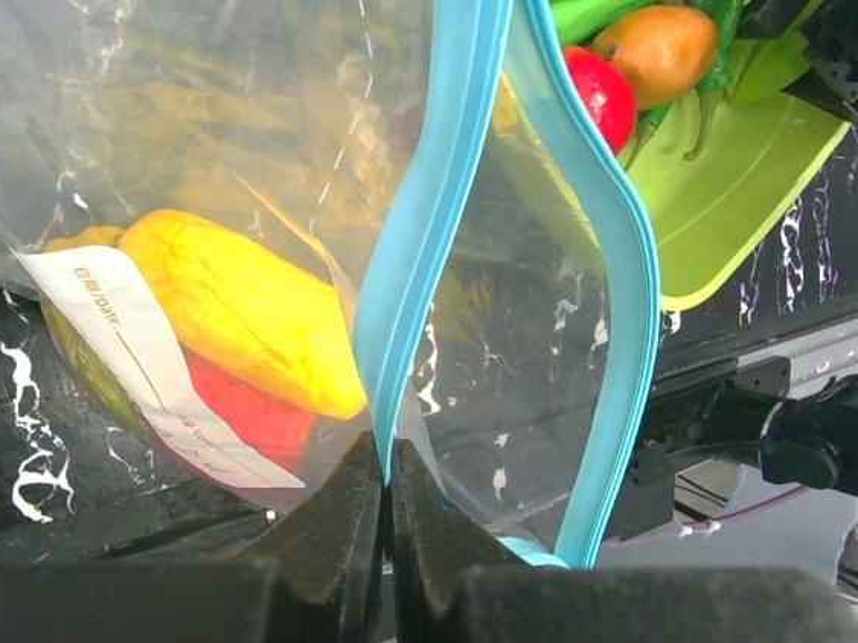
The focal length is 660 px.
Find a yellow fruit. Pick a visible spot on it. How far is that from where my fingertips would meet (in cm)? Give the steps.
Where the fingertips would meet: pixel (384, 450), depth: about 14.9 cm
Yellow fruit: pixel (256, 316), depth: about 23.6 cm
Ahead = object depth - fingertip depth = 23.6 - 14.9 = 8.7 cm
Right of the fingertips: about -4.7 cm
Down from the fingertips: about -3.8 cm
Distance = sqrt(ahead^2 + right^2 + down^2) = sqrt(8.7^2 + (-4.7)^2 + (-3.8)^2) = 10.6 cm
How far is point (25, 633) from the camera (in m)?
0.031
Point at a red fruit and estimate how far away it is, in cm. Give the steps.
Location: (602, 84)
Edges: (582, 49), (630, 138)
Apparent size = sqrt((630 - 582)^2 + (138 - 49)^2) = 101 px
True size: about 5.6 cm
Distance = focal length * true size / apparent size = 660 * 5.6 / 101 = 36.6 cm
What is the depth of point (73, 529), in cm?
33.6
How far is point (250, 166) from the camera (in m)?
0.324
